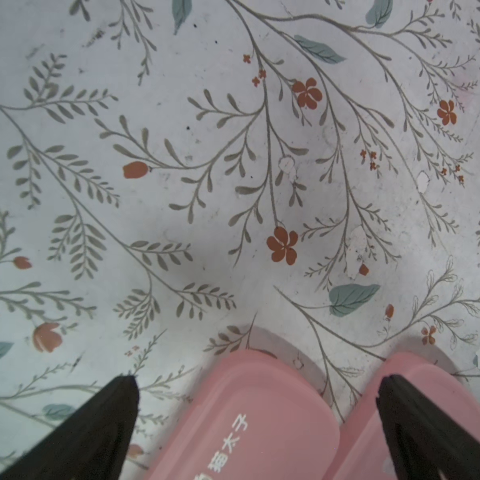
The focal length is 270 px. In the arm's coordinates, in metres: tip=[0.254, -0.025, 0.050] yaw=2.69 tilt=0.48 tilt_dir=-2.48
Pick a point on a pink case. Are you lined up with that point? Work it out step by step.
Pink case: pixel (258, 429)
Where the gripper would land: (247, 338)
Offset right in the image ≈ 0.003 m
Offset up in the image ≈ -0.033 m
Image right, in the arm's axes = (cos(yaw), sin(yaw)) = (cos(2.69), sin(2.69)) = (-0.900, 0.436)
Image up, in the arm's axes = (-sin(yaw), cos(yaw)) = (-0.436, -0.900)
Move = offset right · image right + offset up · image up = 0.003 · (-0.900, 0.436) + (-0.033) · (-0.436, -0.900) = (0.012, 0.031) m
New position = tip + move = (0.254, -0.025) + (0.012, 0.031) = (0.266, 0.006) m
Length of the move = √(0.012² + 0.031²) = 0.033 m
Lined up (within 0.02 m)? 0.033 ≥ 0.02, so no
